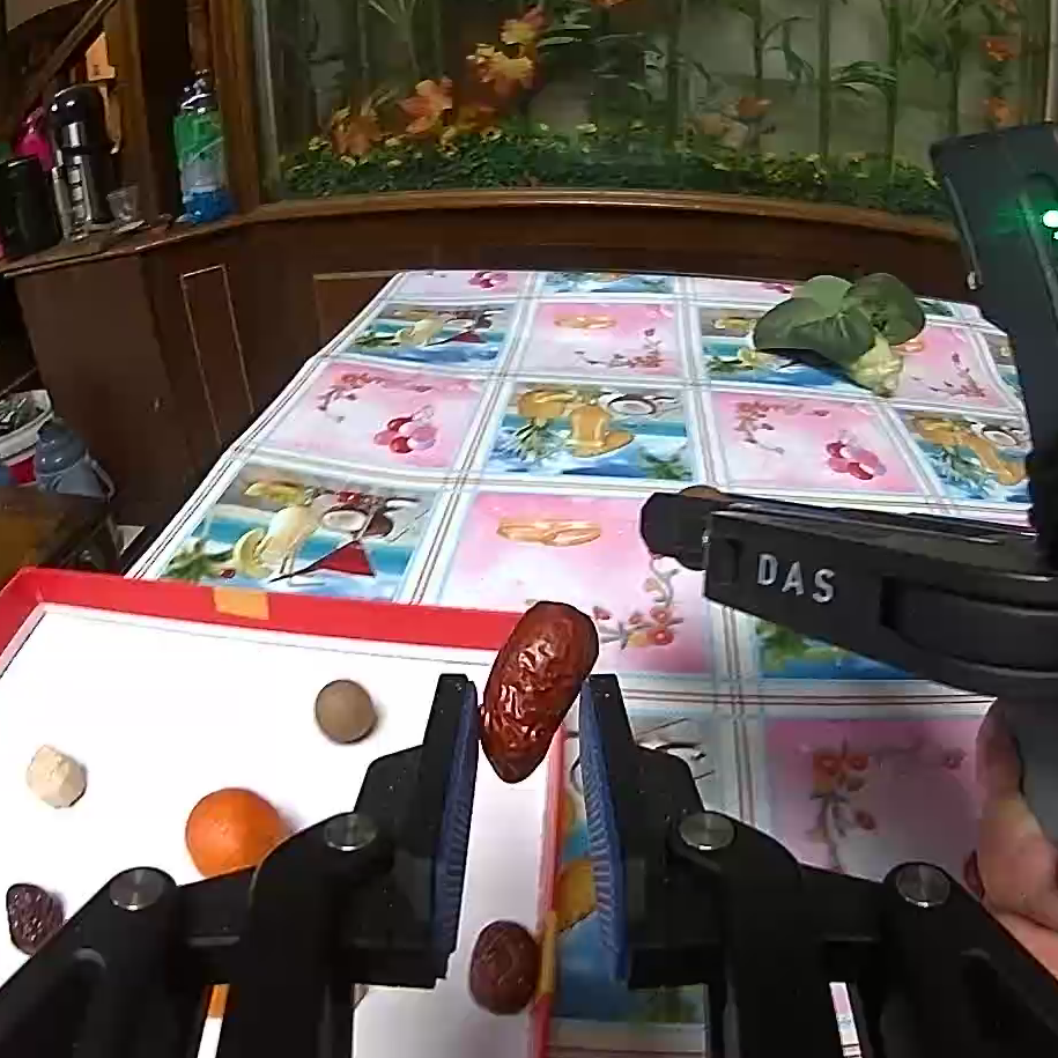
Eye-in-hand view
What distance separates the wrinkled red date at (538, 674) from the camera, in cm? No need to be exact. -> 12 centimetres
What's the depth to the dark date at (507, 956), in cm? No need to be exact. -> 17 centimetres
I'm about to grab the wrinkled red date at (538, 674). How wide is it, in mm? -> 15 millimetres
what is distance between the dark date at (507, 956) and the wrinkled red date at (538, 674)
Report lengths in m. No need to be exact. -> 0.11 metres
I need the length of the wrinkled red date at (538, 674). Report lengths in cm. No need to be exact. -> 3 centimetres
